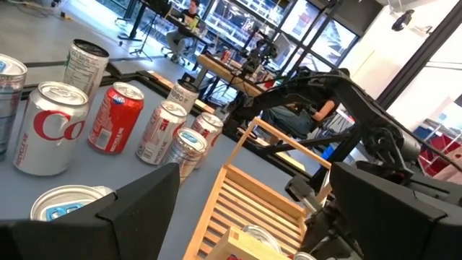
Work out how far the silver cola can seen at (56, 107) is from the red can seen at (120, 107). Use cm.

10.1 cm

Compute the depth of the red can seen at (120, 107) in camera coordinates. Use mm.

379 mm

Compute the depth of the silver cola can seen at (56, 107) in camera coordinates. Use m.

0.284 m

